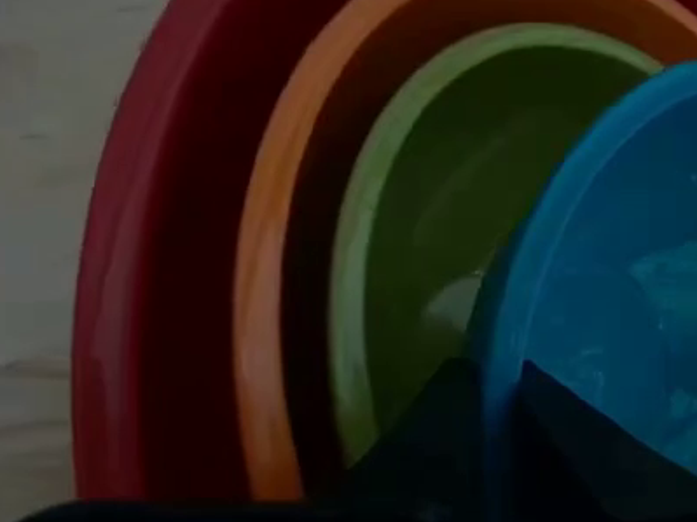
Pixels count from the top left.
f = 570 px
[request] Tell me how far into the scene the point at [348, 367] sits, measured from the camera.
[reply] 3.9 inches
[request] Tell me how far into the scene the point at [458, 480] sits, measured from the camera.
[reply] 2.3 inches
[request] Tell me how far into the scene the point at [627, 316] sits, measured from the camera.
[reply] 5.5 inches
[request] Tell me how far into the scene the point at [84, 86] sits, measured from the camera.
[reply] 7.5 inches
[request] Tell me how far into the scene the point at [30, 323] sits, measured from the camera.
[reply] 6.5 inches
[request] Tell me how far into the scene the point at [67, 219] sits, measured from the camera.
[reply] 7.0 inches
